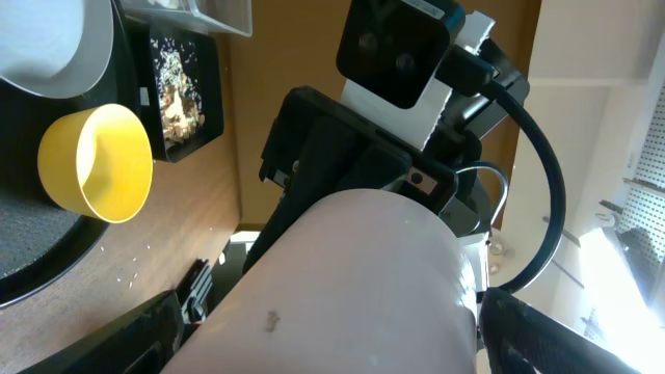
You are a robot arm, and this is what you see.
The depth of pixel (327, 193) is 0.138 m.
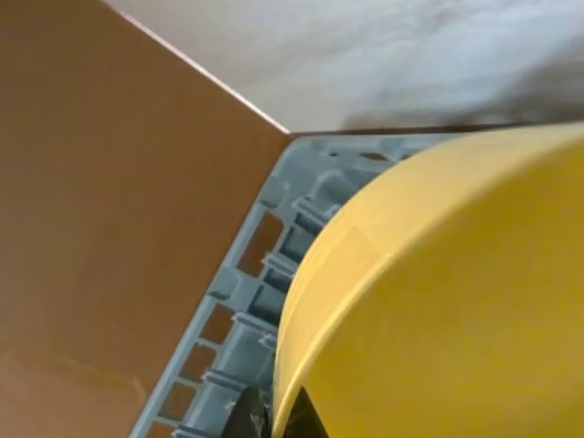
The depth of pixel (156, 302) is 0.659 m.
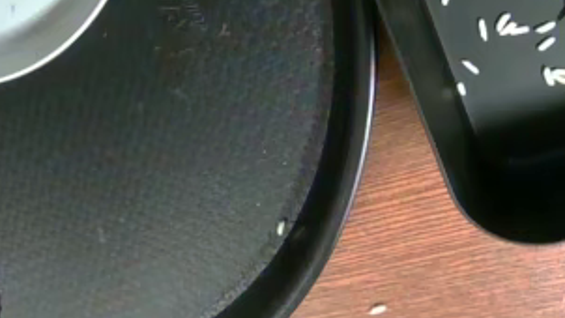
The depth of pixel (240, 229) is 0.256 m.
